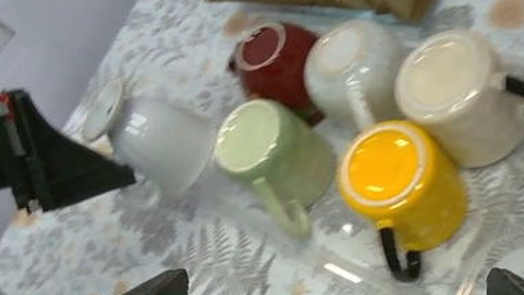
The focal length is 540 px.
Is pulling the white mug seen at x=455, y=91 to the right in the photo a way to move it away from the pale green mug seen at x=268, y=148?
Yes
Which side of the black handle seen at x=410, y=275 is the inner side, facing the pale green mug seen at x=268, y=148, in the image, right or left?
Left
